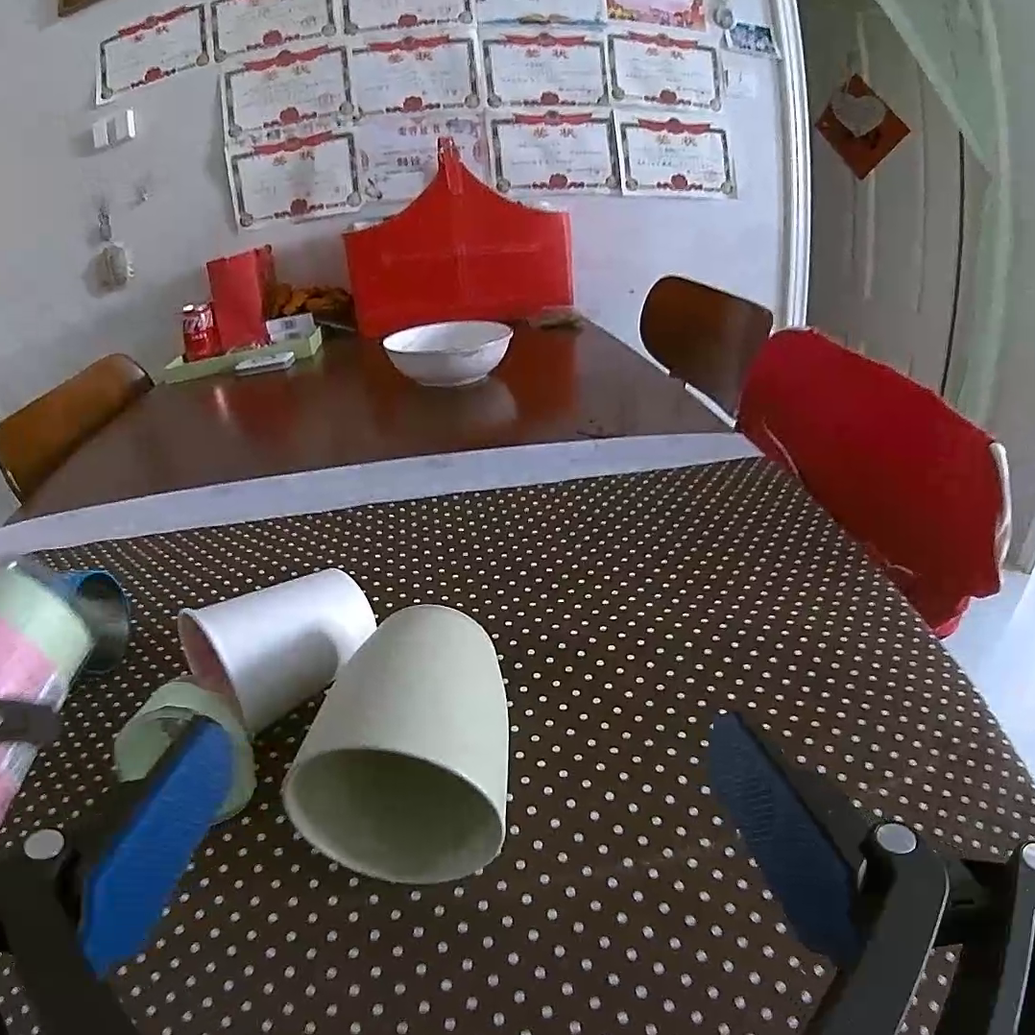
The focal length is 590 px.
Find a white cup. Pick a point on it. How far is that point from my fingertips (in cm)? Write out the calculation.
Where the fingertips would meet: pixel (476, 714), depth ≈ 12.9 cm
White cup: pixel (267, 648), depth ≈ 26.7 cm
Ahead = object depth - fingertip depth = 26.7 - 12.9 = 13.8 cm
Right of the fingertips ≈ -9.8 cm
Down from the fingertips ≈ 1.0 cm
Total distance = sqrt(ahead^2 + right^2 + down^2) = sqrt(13.8^2 + (-9.8)^2 + 1.0^2) = 17.0 cm
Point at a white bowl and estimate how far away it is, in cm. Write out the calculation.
Location: (448, 354)
Edges: (390, 358), (507, 350)
Apparent size = sqrt((507 - 390)^2 + (358 - 350)^2) = 117 px
Actual size ≈ 15.2 cm
Distance = focal length * actual size / apparent size = 590 * 15.2 / 117 = 76.6 cm
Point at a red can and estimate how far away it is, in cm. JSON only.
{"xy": [198, 324], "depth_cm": 103.8}
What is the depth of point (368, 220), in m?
1.128
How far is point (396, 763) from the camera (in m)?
0.248
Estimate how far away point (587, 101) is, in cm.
100.4
